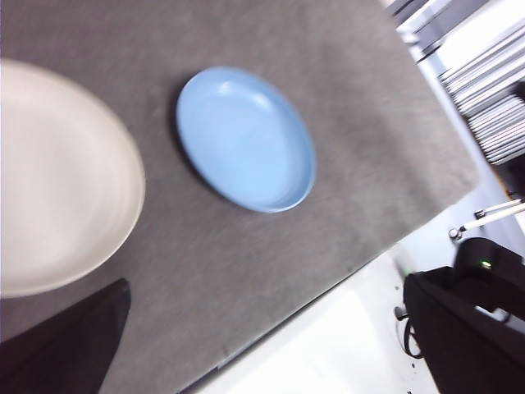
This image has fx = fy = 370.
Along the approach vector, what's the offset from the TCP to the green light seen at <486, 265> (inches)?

Roughly 12.0 in

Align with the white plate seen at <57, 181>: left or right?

Left

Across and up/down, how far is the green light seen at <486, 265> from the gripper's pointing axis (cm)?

Right: 27.1 cm, then down: 17.3 cm

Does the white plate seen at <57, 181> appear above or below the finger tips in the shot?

Above

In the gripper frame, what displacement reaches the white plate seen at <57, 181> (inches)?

Left: 7.3 in, then down: 1.2 in, then forward: 8.2 in

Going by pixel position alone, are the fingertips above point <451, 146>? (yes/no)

No

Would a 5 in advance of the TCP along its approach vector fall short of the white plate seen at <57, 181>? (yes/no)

Yes

